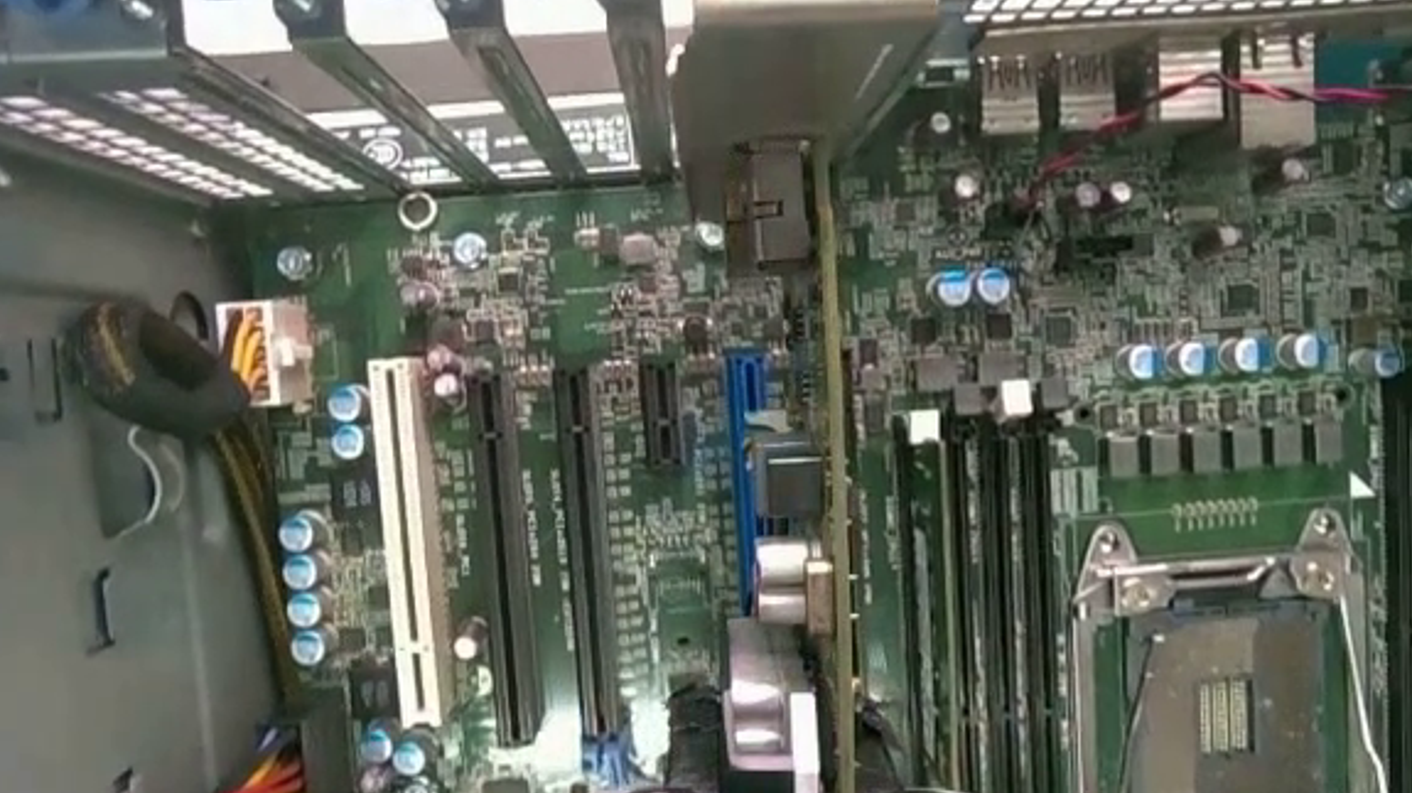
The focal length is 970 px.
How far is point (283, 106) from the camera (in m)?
0.154
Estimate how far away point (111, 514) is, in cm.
18.1
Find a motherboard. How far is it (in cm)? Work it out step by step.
Pixel: (1125, 381)
Opposite edges: (278, 467), (1388, 457)
Apparent size = sqrt((1388 - 278)**2 + (467 - 457)**2) = 1110 px
Physical size ~ 27.6 cm
Depth = focal length * physical size / apparent size = 970 * 27.6 / 1110 = 24.1 cm
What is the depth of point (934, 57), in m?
0.204
